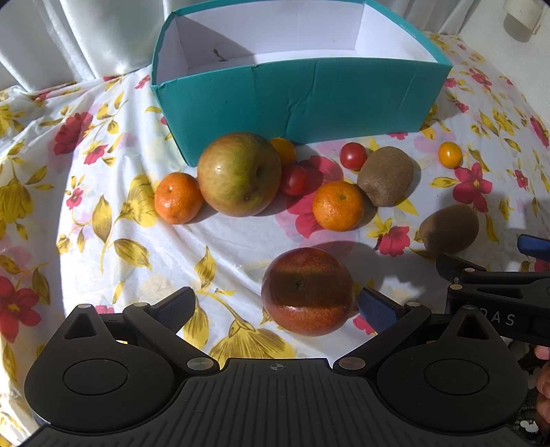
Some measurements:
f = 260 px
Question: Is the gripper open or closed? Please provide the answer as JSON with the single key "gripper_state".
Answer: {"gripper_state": "open"}

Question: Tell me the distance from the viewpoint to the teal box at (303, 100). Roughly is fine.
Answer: The camera depth at the teal box at (303, 100) is 20 centimeters.

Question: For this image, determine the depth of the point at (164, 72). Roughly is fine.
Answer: From the lens, the point at (164, 72) is about 20 centimeters away.

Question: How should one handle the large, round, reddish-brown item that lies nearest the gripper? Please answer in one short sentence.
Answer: Grasp it gently around its sides, so that it is neither bruised nor allowed to roll away.

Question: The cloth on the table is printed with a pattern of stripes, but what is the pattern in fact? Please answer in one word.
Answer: Floral

